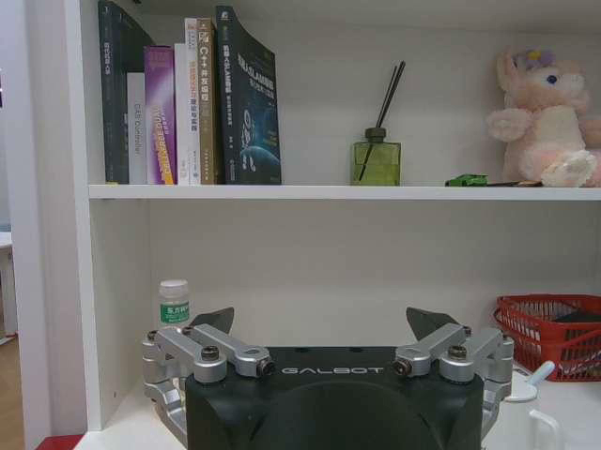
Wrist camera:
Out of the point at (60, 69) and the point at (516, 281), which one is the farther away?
the point at (516, 281)
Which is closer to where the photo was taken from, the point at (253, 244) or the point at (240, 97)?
the point at (240, 97)
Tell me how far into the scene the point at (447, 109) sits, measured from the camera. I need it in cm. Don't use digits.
seventy-six centimetres
